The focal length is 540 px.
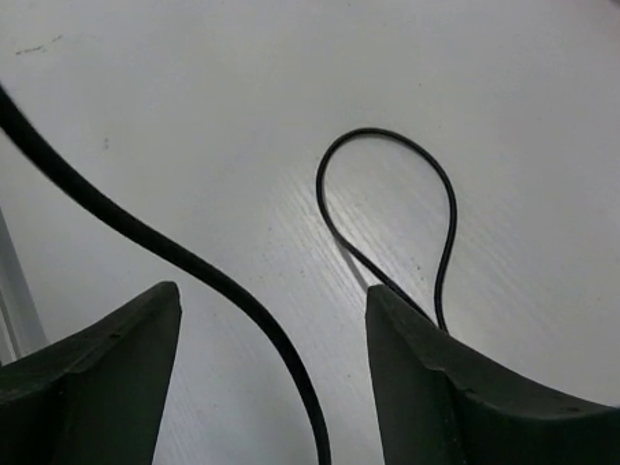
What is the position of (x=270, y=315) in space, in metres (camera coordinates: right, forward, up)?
(-0.020, 0.273, -0.042)

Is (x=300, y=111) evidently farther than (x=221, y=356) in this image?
Yes

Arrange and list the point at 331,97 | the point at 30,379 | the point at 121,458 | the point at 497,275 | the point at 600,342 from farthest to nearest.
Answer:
the point at 331,97 > the point at 497,275 > the point at 600,342 > the point at 121,458 > the point at 30,379

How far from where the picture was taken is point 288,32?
1.120 feet

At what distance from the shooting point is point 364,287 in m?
0.27

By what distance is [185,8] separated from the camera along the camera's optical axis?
0.37 meters

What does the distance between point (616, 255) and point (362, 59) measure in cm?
17.3

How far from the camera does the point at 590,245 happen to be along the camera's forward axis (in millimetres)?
249

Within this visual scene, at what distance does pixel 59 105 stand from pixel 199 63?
0.11 metres

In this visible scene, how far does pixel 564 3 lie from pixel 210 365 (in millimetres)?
276

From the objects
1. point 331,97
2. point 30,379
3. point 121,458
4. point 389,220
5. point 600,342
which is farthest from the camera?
point 331,97

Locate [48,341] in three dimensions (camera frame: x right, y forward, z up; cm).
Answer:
(-14.9, 30.0, -6.2)

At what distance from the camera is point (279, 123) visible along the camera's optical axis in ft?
1.04

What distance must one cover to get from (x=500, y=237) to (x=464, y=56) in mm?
110

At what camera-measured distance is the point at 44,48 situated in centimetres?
39.5

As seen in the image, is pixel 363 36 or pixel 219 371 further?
pixel 363 36

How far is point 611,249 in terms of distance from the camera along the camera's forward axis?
0.807 ft

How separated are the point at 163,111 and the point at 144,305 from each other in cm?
24.9

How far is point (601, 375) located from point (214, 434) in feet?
0.57

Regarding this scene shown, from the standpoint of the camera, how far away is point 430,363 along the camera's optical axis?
89 millimetres

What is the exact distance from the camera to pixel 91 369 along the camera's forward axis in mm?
85

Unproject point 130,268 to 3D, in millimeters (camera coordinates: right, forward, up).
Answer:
(-103, 304, -21)
